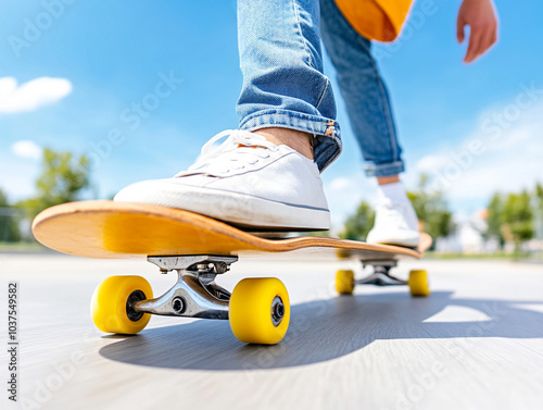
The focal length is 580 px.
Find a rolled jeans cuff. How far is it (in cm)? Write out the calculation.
Location: (304, 125)
Edges: (249, 115), (341, 146)
Apparent size = √((341 − 249)² + (146 − 115)²) = 97 px
Physical size ≈ 12.9 cm
Distance from the camera = focal length × physical size ÷ apparent size = 580 × 12.9 ÷ 97 = 77.1 cm
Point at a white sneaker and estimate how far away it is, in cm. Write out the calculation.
Location: (242, 186)
Edges: (121, 190), (323, 190)
Apparent size = 323 − 121 = 202 px
Physical size ≈ 24.1 cm
Distance from the camera = focal length × physical size ÷ apparent size = 580 × 24.1 ÷ 202 = 69.2 cm
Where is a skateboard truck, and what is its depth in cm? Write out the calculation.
Location: (188, 288)
Edges: (126, 308), (237, 259)
Apparent size = √((237 − 126)² + (308 − 259)²) = 121 px
Physical size ≈ 15.1 cm
Distance from the camera = focal length × physical size ÷ apparent size = 580 × 15.1 ÷ 121 = 72.4 cm
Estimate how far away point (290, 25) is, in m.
0.773
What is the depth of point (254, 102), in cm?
76.1
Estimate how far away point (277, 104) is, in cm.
74.6
